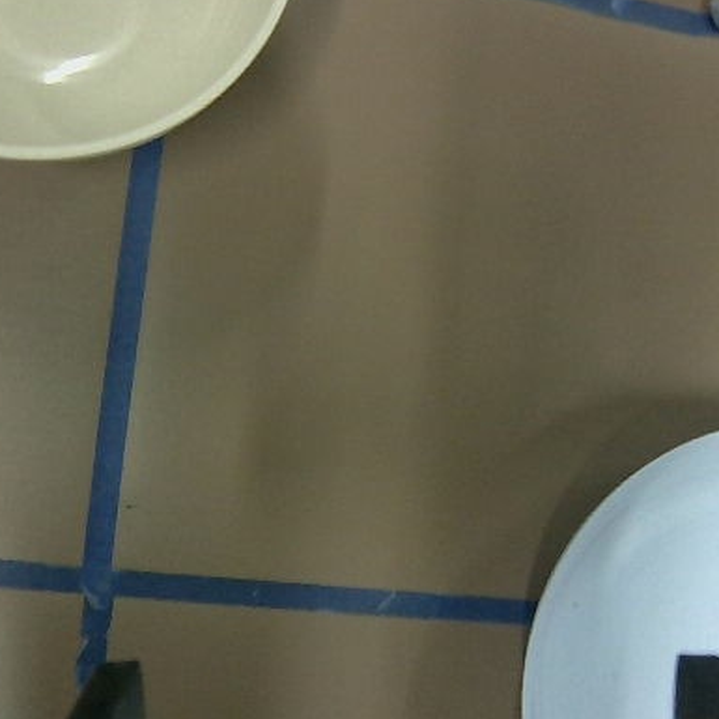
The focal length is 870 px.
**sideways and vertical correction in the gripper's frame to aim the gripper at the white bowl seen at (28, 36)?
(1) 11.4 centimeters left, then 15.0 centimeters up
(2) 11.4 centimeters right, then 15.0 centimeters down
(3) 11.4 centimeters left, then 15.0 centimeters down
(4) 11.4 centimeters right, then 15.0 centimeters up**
1

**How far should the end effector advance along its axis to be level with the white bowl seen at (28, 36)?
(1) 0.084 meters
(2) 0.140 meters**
2

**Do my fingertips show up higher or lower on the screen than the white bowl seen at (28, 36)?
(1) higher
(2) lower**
2

